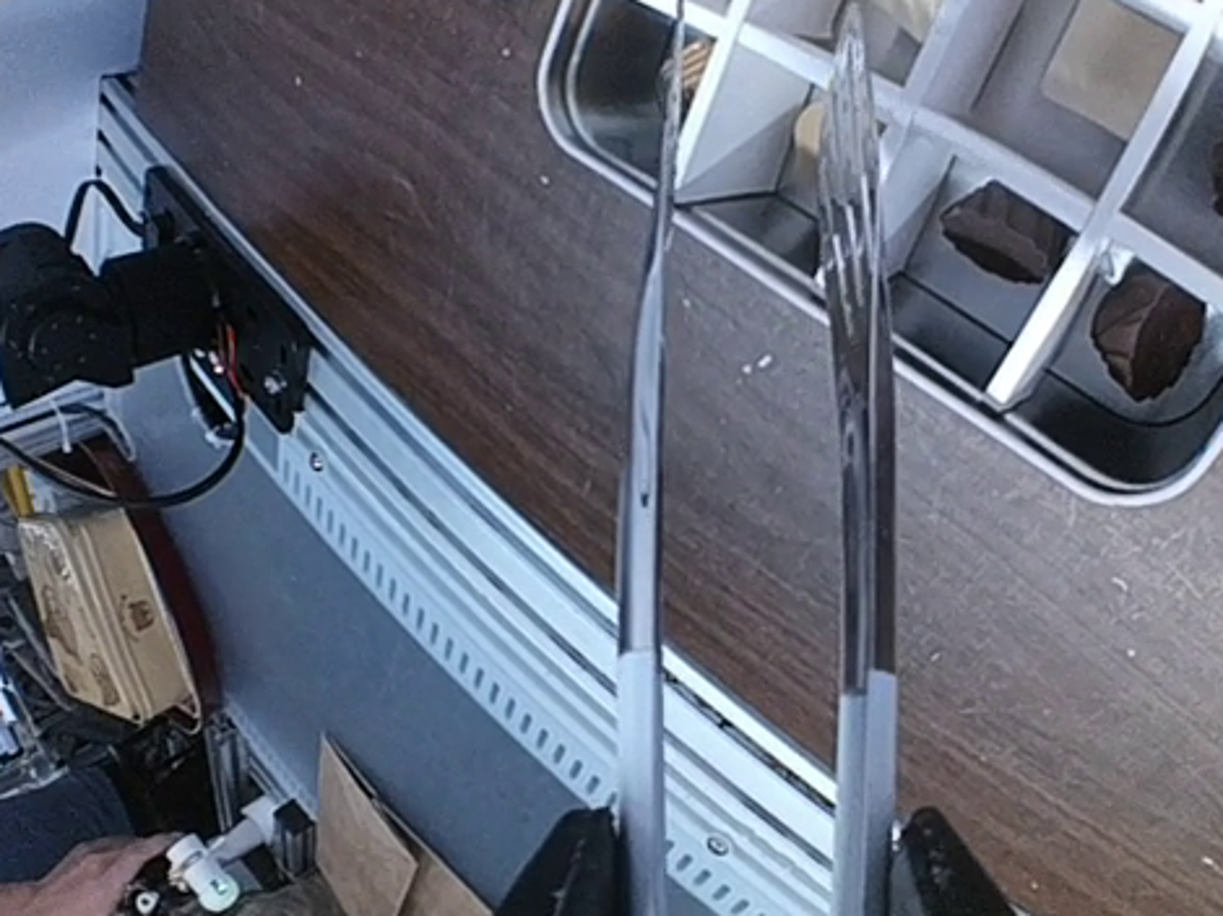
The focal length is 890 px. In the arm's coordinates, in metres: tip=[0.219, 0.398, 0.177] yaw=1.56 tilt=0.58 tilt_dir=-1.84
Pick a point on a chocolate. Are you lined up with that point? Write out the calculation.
Chocolate: pixel (1151, 323)
Where the gripper would land: (752, 848)
Error right in the picture ≈ 0.021 m
Error up in the picture ≈ 0.038 m
Picture right, in the arm's axes = (cos(yaw), sin(yaw)) = (cos(1.56), sin(1.56)) = (0.011, 1.000)
Picture up, in the arm's axes = (-sin(yaw), cos(yaw)) = (-1.000, 0.011)
Move = error right · picture right + error up · picture up = 0.021 · (0.011, 1.000) + 0.038 · (-1.000, 0.011) = (-0.038, 0.021) m
New position = tip + move = (0.219, 0.398) + (-0.038, 0.021) = (0.181, 0.419) m
Distance to move = √((-0.038)² + 0.021²) = 0.043 m
Lined up (within 0.02 m)? 0.043 ≥ 0.02, so no
